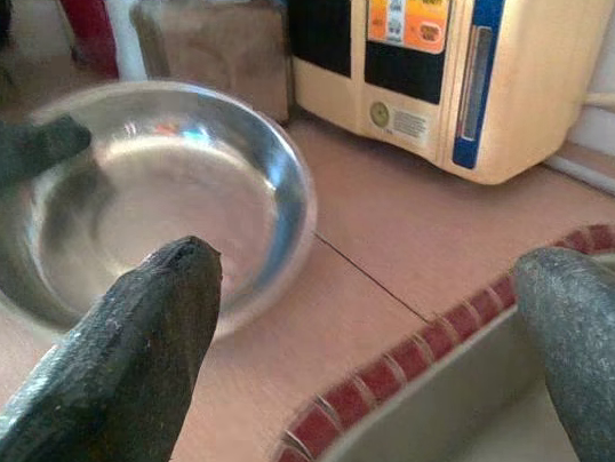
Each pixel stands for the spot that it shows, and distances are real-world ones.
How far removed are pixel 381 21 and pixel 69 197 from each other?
0.231 meters

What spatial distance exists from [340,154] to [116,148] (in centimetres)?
18.5

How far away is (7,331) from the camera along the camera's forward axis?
0.247 meters

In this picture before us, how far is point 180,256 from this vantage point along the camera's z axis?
8.7 cm

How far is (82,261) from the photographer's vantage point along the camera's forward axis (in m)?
0.250

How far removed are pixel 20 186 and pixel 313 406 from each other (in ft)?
0.604

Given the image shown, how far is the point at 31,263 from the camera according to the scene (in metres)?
0.233

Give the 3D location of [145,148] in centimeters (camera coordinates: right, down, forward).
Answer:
(-9.9, -5.1, 28.3)

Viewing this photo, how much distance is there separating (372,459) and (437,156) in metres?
0.205

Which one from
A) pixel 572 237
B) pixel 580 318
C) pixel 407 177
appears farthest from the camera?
pixel 407 177

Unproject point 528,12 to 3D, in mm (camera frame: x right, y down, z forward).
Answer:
(122, -121, 245)

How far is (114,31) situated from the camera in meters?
0.478

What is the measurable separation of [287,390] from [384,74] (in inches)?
9.17

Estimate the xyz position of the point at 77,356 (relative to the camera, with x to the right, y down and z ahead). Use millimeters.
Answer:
(-31, 17, 61)

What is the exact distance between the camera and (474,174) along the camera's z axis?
0.306m

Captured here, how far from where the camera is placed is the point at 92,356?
61 millimetres

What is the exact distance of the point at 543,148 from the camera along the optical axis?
323 mm

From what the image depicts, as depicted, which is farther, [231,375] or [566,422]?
[231,375]

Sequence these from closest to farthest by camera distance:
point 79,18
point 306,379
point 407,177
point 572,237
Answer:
point 306,379, point 572,237, point 407,177, point 79,18

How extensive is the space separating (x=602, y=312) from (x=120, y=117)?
0.270 meters

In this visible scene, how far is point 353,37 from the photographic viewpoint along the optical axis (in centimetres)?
34.1

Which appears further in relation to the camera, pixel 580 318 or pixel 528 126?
pixel 528 126

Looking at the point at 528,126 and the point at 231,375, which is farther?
the point at 528,126
